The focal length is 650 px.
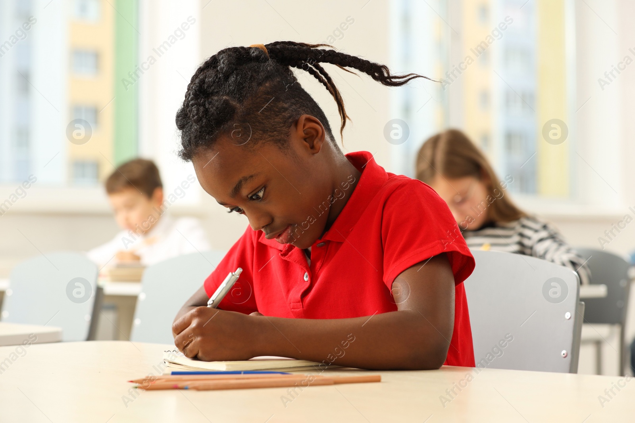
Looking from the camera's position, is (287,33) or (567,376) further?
(287,33)

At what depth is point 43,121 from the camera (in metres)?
3.21

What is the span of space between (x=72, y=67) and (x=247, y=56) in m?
2.52

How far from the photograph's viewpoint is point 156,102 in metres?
3.52

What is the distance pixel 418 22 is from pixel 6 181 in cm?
260

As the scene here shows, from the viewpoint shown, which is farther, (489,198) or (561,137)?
(561,137)

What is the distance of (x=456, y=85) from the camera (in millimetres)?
4305

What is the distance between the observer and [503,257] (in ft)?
3.92

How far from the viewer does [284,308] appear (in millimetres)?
1084

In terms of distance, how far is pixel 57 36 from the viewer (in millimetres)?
3242

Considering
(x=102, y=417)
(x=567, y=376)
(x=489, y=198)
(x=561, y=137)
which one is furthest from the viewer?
(x=561, y=137)

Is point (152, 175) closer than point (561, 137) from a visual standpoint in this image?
Yes

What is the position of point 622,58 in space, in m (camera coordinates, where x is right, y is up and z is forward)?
(2.11, 1.06, 4.52)

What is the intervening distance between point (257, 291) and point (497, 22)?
12.6 feet

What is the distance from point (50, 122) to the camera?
3.21 meters

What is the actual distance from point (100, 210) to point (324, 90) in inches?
77.8

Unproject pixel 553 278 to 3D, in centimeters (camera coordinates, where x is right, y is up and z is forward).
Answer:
(40, -11, 110)

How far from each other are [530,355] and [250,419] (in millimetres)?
701

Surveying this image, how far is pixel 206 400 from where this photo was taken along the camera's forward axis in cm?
60

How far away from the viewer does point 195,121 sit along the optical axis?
960mm

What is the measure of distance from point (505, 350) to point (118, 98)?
9.09 ft

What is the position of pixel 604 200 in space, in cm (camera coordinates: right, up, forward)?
(203, 8, 464)

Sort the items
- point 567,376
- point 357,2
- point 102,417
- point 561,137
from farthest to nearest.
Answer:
1. point 561,137
2. point 357,2
3. point 567,376
4. point 102,417
